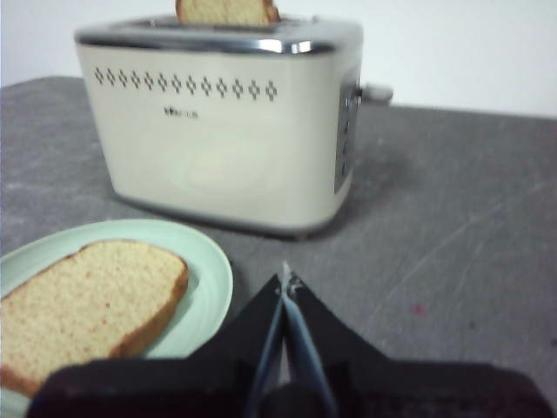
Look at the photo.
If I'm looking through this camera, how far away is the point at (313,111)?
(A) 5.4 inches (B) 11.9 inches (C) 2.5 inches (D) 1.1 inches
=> B
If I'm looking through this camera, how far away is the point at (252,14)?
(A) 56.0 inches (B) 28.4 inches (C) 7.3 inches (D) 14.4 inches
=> D
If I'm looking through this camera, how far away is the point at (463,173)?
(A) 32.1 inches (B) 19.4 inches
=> B
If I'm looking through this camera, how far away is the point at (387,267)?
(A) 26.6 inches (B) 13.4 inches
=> B
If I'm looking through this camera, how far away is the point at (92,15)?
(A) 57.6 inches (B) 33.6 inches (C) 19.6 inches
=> B
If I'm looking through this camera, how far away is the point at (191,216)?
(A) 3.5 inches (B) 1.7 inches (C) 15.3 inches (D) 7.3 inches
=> C
